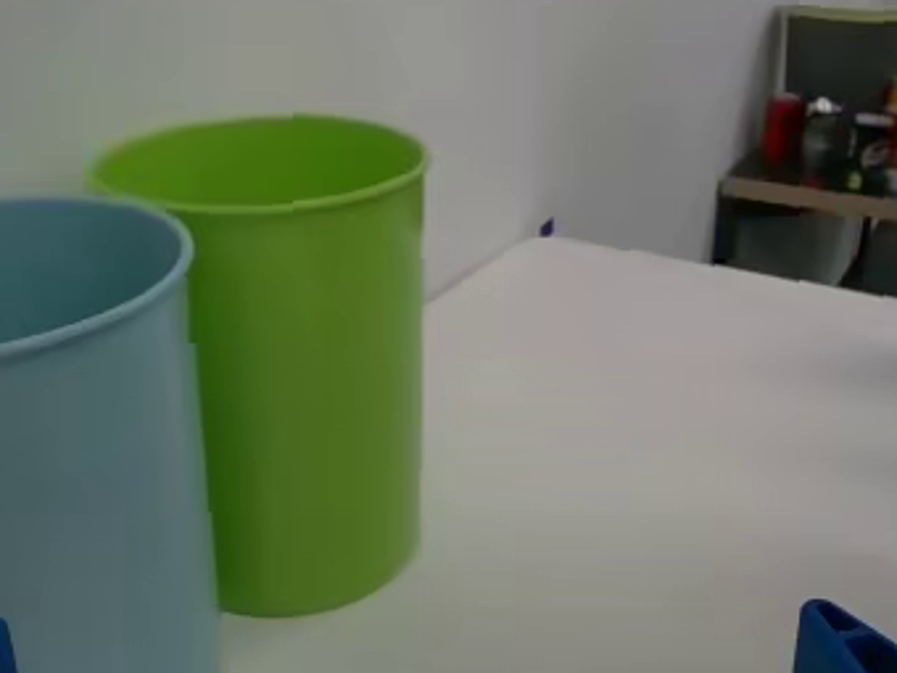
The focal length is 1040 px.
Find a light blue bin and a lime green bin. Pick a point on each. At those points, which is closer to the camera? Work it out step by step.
Light blue bin: at (30, 415), depth ≈ 33.2 cm
Lime green bin: at (307, 275), depth ≈ 45.3 cm
Compare the depths: 33.2 < 45.3
Answer: light blue bin
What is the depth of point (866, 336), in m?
0.82
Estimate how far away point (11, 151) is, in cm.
49.6
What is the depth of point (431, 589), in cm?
55.6
